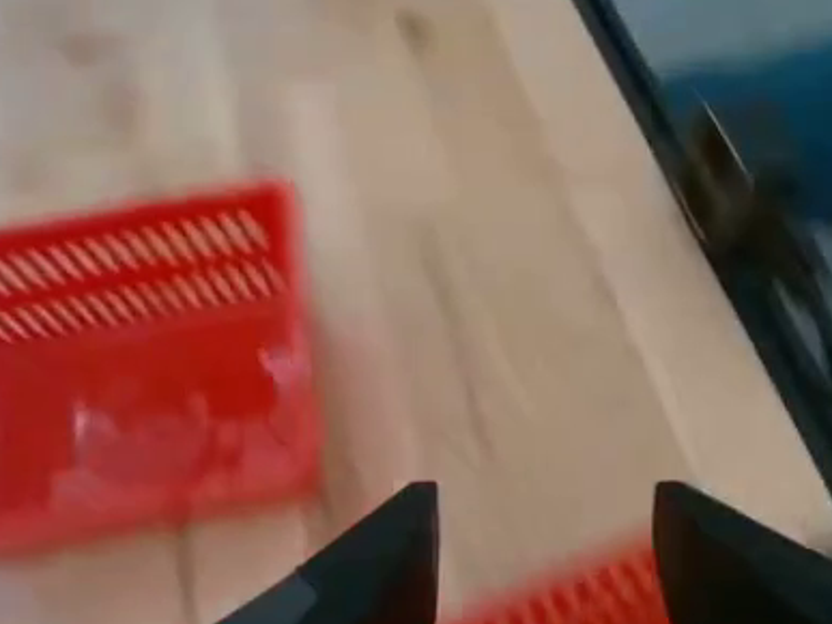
<question>Compute the lateral displacement of the red basket at [72, 388] from the center of the fingertips.</question>
<answer>Left by 0.177 metres.</answer>
<question>Would the red basket at [72, 388] remain out ahead of the end effector after it moves 0.08 metres forward?</question>
<answer>Yes.</answer>
